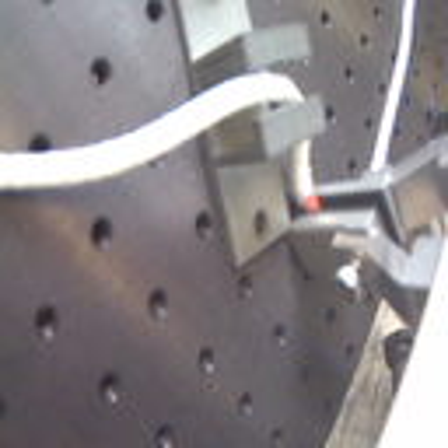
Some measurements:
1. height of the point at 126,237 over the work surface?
approx. 0.0 cm
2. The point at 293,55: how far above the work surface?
approx. 2.8 cm
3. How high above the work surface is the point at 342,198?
approx. 2.6 cm
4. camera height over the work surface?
approx. 10.2 cm
